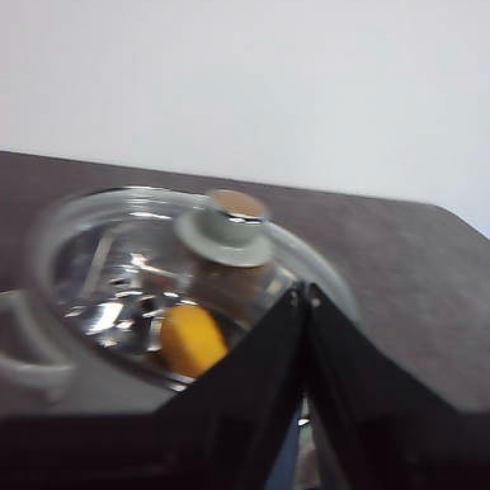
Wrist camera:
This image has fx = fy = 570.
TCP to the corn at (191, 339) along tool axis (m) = 0.242
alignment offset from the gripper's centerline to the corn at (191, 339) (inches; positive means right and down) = (-3.3, 7.1)
